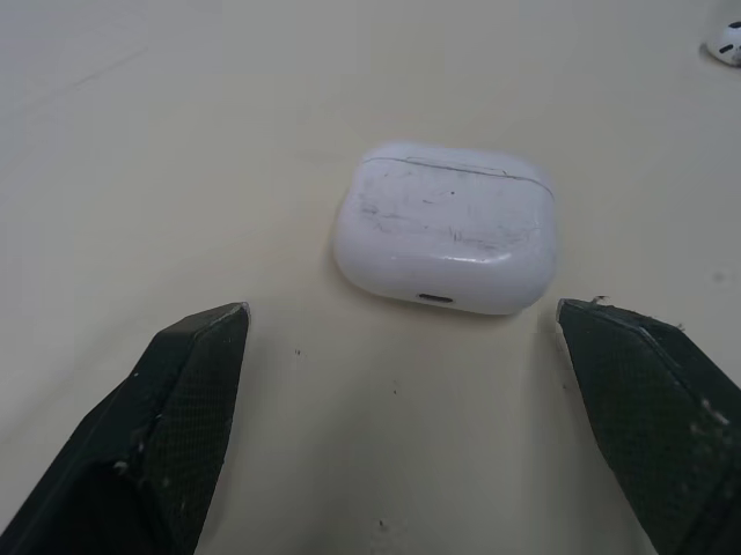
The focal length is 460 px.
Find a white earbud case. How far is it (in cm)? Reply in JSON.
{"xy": [446, 228], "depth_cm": 10.1}
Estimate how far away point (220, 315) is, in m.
0.09
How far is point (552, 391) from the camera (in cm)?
10.4
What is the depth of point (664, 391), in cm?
6.6
